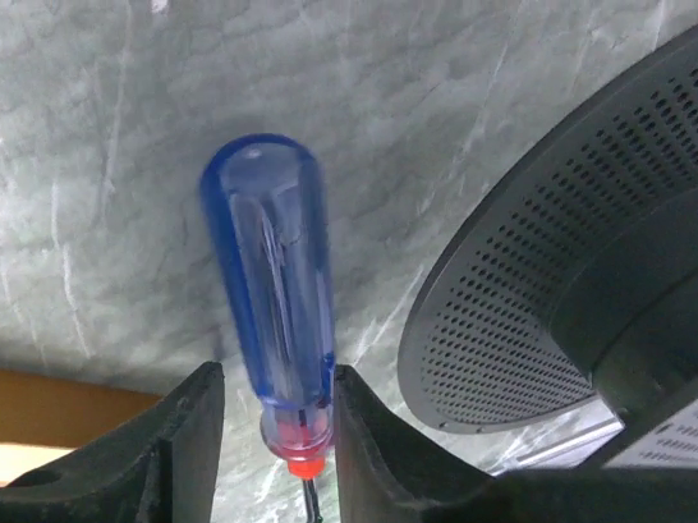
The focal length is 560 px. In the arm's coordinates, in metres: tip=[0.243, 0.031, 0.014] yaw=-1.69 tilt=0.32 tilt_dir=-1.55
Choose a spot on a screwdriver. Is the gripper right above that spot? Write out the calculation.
Screwdriver: pixel (262, 198)
Spot straight below the gripper: (276, 374)
Gap right in the image: about -0.001 m
Gap up in the image: about 0.055 m
Image right, in the arm's axes = (cos(yaw), sin(yaw)) = (cos(-1.69), sin(-1.69)) = (-0.119, -0.993)
Image up, in the arm's axes = (-sin(yaw), cos(yaw)) = (0.993, -0.119)
Move = gap right * image right + gap up * image up = -0.001 * (-0.119, -0.993) + 0.055 * (0.993, -0.119) = (0.055, -0.006) m
New position = tip + move = (0.243, 0.031) + (0.055, -0.006) = (0.298, 0.025) m
Distance to move = sqrt(0.055^2 + (-0.006)^2) = 0.055 m
Lined up (within 0.02 m)? 0.055 >= 0.02, so no
